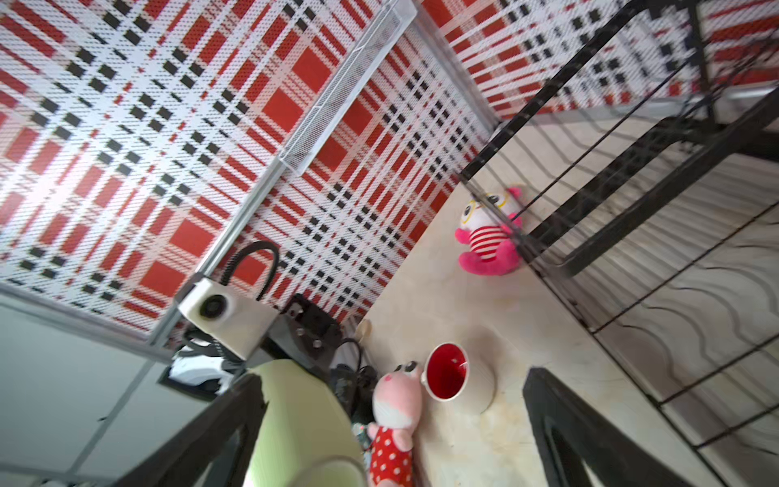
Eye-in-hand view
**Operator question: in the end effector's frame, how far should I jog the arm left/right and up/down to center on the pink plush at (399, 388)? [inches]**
right 0.4 inches; down 13.8 inches

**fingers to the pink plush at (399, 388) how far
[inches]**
about 17.2 inches

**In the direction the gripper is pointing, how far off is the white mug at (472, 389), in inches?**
about 8.1 inches

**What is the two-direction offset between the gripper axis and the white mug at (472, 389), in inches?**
right 4.5 inches; down 10.8 inches

